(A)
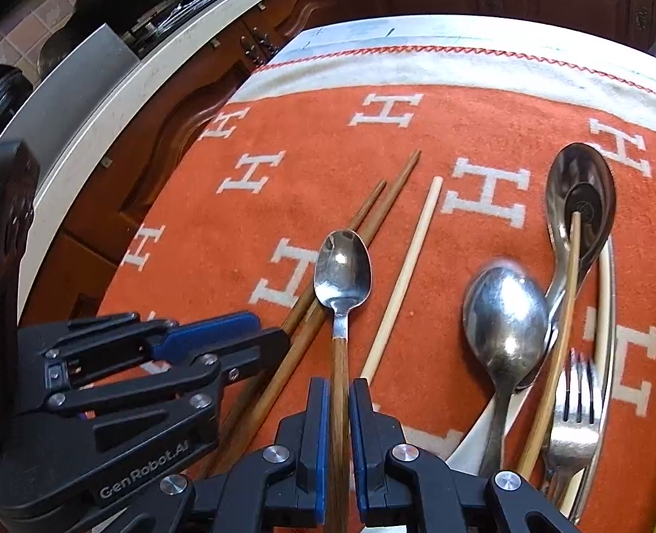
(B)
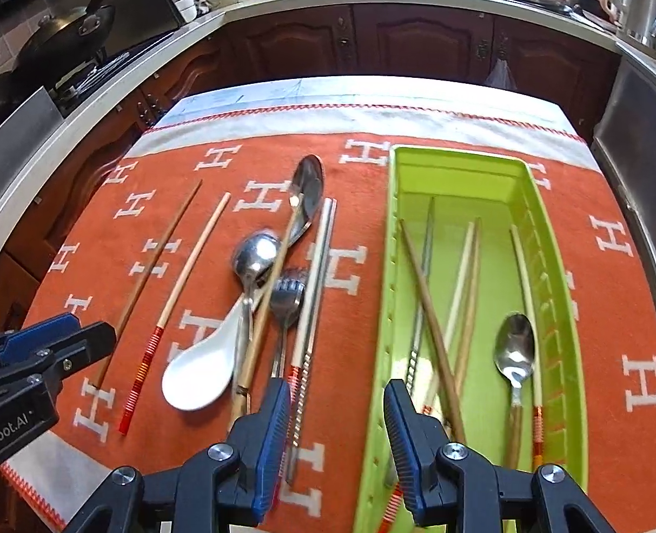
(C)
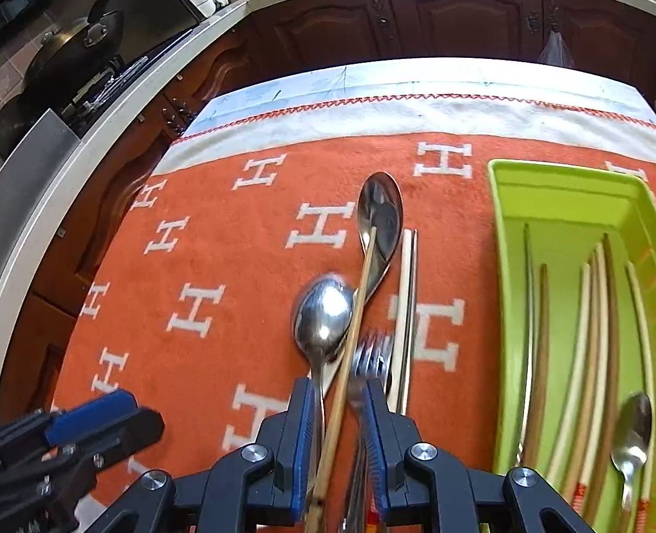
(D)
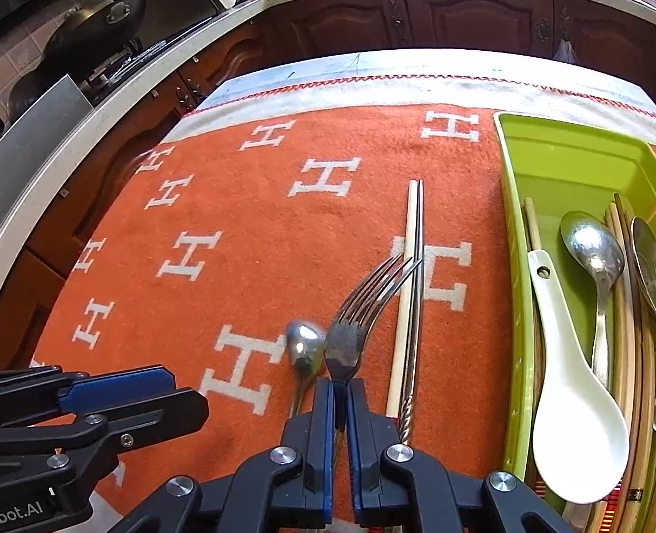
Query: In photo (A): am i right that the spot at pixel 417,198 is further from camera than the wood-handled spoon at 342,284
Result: Yes
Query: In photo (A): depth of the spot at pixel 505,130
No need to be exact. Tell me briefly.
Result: Roughly 0.18 metres from the viewpoint.
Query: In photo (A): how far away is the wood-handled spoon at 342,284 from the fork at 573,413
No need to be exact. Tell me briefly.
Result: Best guess: 0.12 metres.
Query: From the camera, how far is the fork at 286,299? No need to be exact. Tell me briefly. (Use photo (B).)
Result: Roughly 0.22 metres.
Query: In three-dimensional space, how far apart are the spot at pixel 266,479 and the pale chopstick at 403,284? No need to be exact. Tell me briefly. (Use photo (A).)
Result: 0.11 metres or so.
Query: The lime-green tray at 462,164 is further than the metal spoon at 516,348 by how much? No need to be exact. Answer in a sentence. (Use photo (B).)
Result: My estimate is 0.08 metres.
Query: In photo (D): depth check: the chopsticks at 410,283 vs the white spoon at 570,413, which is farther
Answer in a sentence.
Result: It's the chopsticks.
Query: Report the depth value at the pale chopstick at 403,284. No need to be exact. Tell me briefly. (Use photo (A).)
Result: Roughly 0.16 metres.
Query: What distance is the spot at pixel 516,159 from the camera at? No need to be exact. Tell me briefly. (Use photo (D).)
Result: 0.19 metres.
